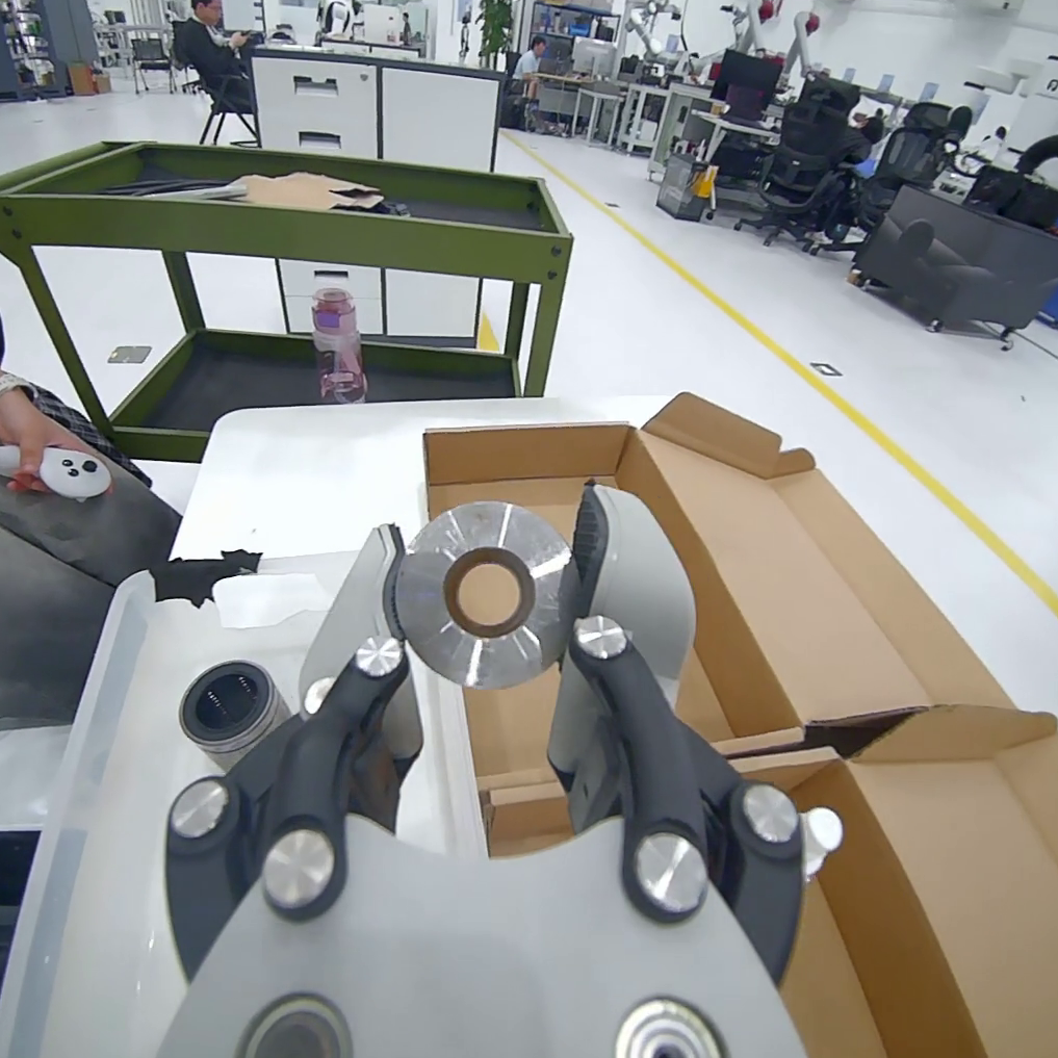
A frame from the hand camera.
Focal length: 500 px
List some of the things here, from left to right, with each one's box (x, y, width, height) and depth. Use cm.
1. cardboard box: [68, 63, 30, 34], 445.1 cm
2. black office chair: [131, 37, 44, 57], 465.3 cm
3. white cabinet: [253, 57, 126, 101], 151.0 cm
4. pink water bottle: [312, 288, 55, 116], 78.9 cm
5. white cabinet: [382, 67, 117, 105], 151.9 cm
6. white cabinet: [386, 269, 94, 69], 192.4 cm
7. computer monitor: [572, 38, 44, 39], 505.5 cm
8. computer monitor: [711, 50, 71, 72], 352.0 cm
9. black office chair: [734, 76, 125, 171], 361.2 cm

